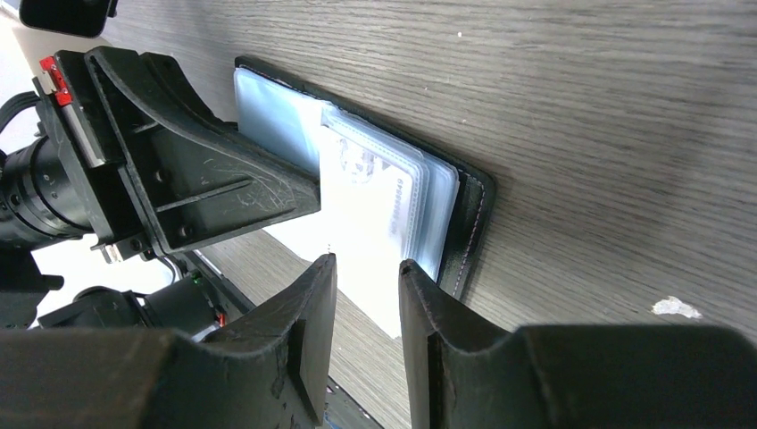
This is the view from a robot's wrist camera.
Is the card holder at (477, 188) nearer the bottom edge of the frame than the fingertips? no
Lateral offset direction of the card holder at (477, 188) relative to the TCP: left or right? right
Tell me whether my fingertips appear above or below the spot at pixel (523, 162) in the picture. below
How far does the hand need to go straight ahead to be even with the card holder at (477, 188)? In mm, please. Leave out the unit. 8
